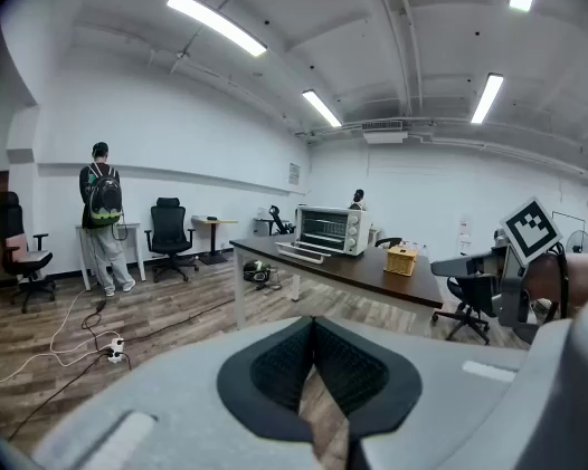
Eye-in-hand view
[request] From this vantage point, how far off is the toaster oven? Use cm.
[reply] About 123cm.
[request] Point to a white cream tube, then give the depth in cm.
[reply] I can't tell, because I don't see any white cream tube.
